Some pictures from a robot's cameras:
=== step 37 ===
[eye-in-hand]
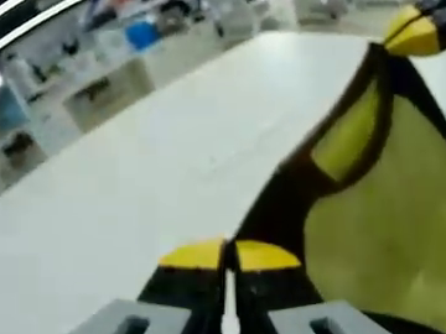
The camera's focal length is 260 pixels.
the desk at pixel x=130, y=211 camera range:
47cm
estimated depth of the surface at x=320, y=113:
51cm
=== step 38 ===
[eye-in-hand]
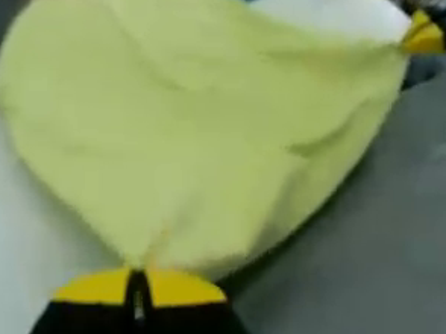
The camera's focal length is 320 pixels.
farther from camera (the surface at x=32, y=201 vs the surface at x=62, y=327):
the surface at x=32, y=201
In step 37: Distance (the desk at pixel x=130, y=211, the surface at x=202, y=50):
217cm
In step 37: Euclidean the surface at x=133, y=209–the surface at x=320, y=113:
42cm
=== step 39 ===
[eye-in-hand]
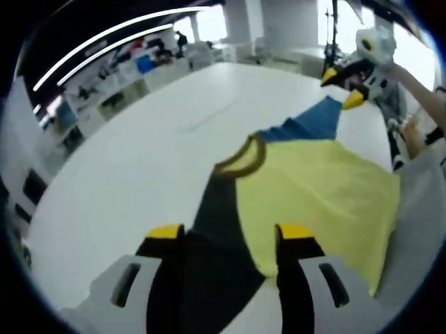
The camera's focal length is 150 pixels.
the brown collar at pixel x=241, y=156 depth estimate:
32cm
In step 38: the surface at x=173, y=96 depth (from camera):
28cm
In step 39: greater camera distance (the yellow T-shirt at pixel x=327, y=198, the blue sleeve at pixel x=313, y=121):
the blue sleeve
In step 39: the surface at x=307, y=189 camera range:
24cm
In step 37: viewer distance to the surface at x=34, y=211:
59cm
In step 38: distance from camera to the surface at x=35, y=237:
19cm
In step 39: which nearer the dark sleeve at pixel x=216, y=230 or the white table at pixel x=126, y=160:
the dark sleeve
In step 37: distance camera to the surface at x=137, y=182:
54cm
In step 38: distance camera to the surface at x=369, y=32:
52cm
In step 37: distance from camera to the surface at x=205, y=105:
71cm
